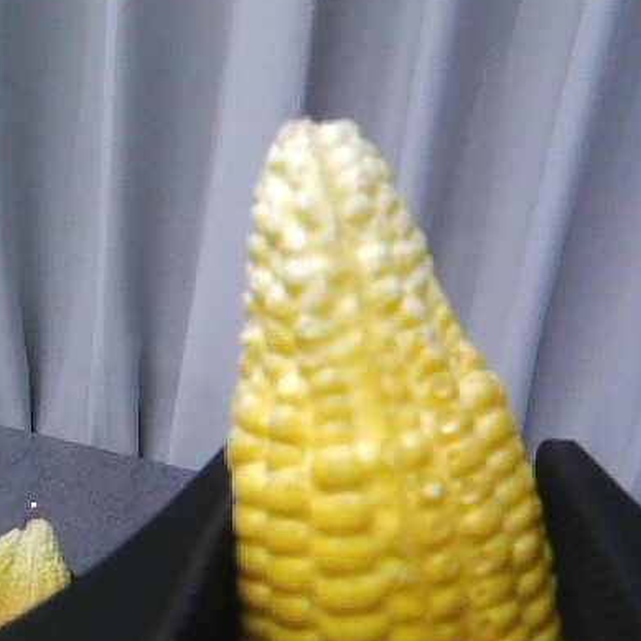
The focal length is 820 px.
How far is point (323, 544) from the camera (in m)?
0.084
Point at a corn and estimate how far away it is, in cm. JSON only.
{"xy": [397, 579], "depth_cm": 8.1}
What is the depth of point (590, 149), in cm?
67.1
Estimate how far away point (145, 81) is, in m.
0.702
